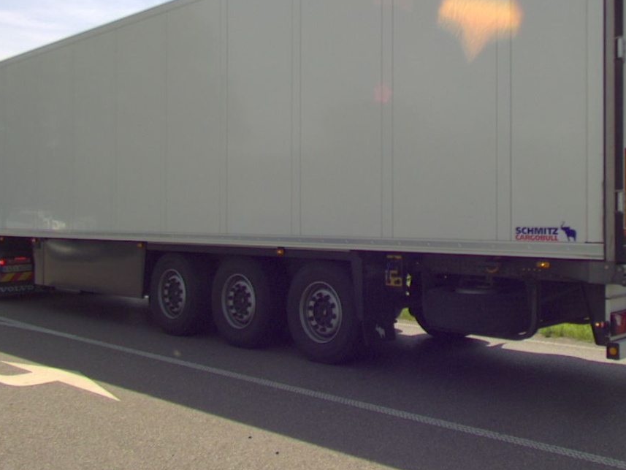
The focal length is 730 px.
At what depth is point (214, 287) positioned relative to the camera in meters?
8.39

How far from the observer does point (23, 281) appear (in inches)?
480

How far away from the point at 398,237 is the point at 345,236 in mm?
646

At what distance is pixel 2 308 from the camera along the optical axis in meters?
11.7

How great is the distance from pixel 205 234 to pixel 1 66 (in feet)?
20.4

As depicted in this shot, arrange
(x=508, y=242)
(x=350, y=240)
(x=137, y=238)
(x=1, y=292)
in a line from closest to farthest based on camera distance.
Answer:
(x=508, y=242), (x=350, y=240), (x=137, y=238), (x=1, y=292)

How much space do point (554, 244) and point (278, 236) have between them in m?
3.05

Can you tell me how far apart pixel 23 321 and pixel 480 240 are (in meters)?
7.14

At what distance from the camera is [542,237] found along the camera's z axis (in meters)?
5.37

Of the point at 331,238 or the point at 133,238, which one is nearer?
the point at 331,238

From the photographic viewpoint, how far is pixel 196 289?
859 cm

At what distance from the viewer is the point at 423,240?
614 centimetres

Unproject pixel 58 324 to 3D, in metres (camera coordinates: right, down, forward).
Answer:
(-3.37, 1.15, 10.04)

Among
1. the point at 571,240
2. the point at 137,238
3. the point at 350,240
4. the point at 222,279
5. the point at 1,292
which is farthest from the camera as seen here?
the point at 1,292

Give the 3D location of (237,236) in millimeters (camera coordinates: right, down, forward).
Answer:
(-799, 9, 7938)

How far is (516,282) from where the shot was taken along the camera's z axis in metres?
7.53

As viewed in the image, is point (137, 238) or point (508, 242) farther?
point (137, 238)

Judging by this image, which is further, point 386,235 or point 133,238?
point 133,238

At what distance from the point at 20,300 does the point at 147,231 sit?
14.7 ft

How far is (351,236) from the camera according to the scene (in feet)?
22.1

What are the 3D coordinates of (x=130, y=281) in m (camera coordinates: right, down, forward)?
(-2.34, 0.58, 9.63)

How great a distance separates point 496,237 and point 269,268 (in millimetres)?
3214

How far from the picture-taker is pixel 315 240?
7.22 metres
